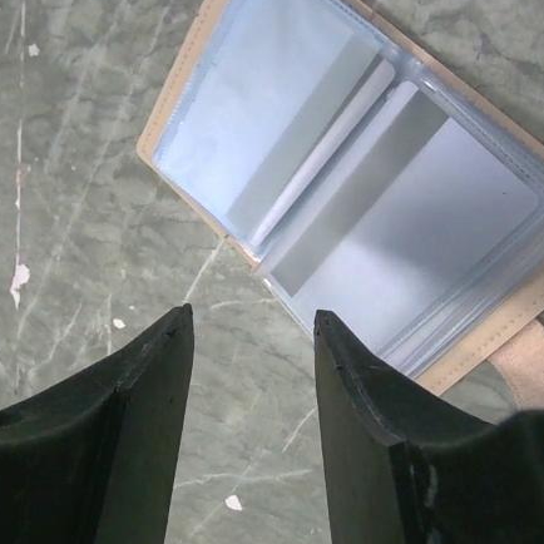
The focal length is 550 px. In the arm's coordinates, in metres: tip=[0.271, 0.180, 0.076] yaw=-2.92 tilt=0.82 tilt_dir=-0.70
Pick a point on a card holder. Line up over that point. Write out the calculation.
Card holder: at (400, 209)
Going straight down, the gripper lands at: (337, 274)
Offset right in the picture ≈ 0.021 m
Offset up in the picture ≈ 0.025 m
Picture right, in the arm's axes = (cos(yaw), sin(yaw)) = (cos(-2.92), sin(-2.92)) = (-0.976, -0.220)
Picture up, in the arm's axes = (-sin(yaw), cos(yaw)) = (0.220, -0.976)
Move = offset right × picture right + offset up × picture up = 0.021 × (-0.976, -0.220) + 0.025 × (0.220, -0.976) = (-0.015, -0.029) m
Target = tip + move = (0.271, 0.180) + (-0.015, -0.029) = (0.256, 0.151) m
Length of the move = √((-0.015)² + (-0.029)²) = 0.033 m
Already lined up (within 0.02 m)? 0.033 ≥ 0.02, so no
